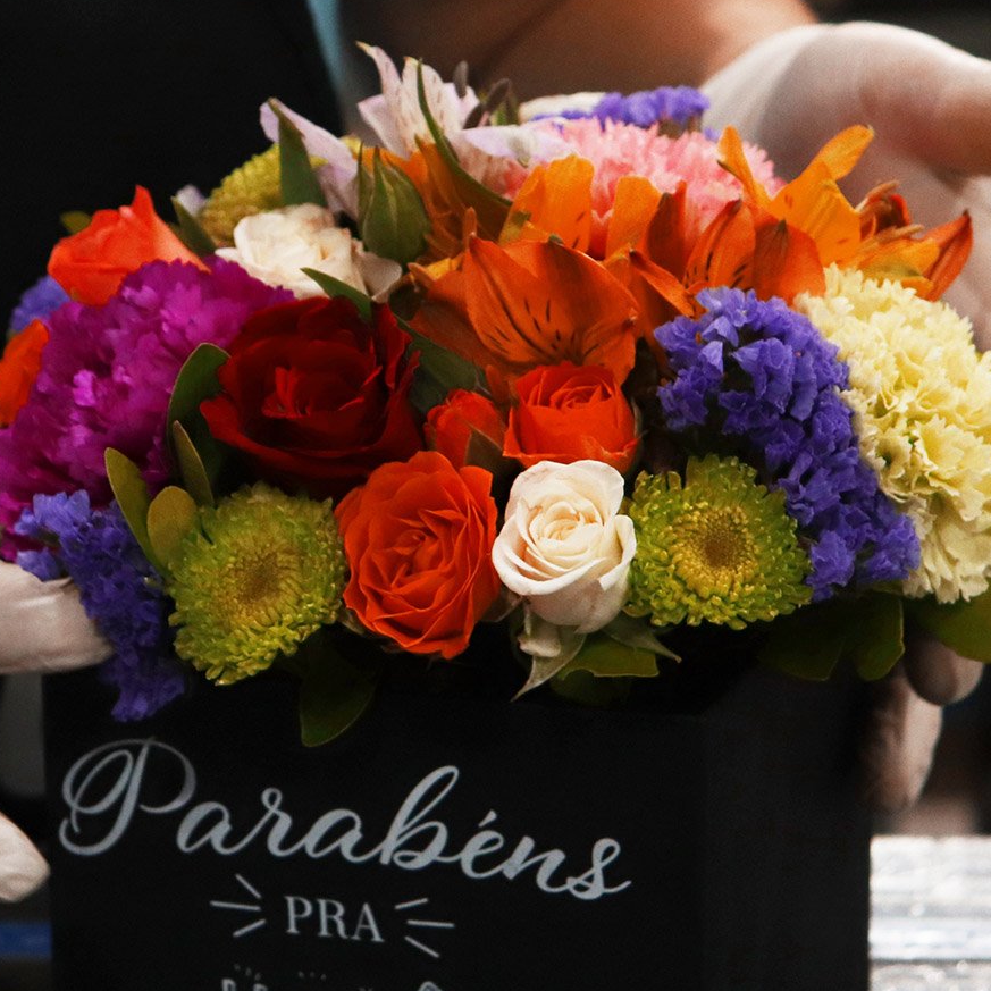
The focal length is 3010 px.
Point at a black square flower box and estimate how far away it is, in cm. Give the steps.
Location: (456, 973)
Opposite edges: (55, 973), (865, 973)
Size in pixels = 865 - 55 = 810 px
True size ≈ 16.1 cm
Depth = focal length · true size / size in pixels = 3010 · 16.1 / 810 = 59.8 cm
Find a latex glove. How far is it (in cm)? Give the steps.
Location: (942, 179)
Opposite edges: (915, 36), (915, 799)
Size in pixels = 799 - 36 = 763 px
True size ≈ 18.0 cm
Depth = focal length · true size / size in pixels = 3010 · 18.0 / 763 = 71.0 cm
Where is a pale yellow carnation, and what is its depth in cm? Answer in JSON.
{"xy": [939, 431], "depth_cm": 56.4}
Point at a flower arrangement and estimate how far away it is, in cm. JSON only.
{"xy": [521, 408], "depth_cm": 56.5}
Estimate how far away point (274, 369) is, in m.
0.568
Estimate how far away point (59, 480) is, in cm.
59.3
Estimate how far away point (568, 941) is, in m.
0.580
